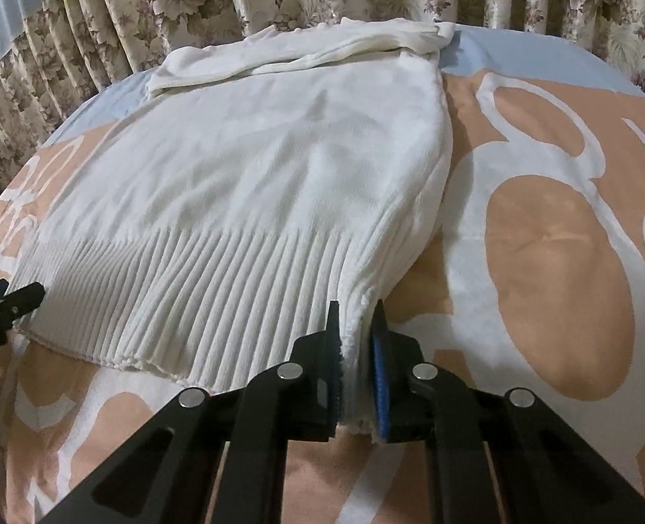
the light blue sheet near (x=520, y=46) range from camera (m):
0.284
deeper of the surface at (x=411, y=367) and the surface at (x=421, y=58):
surface at (x=421, y=58)
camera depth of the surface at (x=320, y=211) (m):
0.159
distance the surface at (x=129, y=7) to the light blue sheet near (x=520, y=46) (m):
0.929
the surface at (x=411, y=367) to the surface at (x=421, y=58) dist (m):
0.292
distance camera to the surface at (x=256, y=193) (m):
0.176
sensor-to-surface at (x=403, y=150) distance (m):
0.176
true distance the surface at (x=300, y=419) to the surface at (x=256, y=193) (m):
0.136
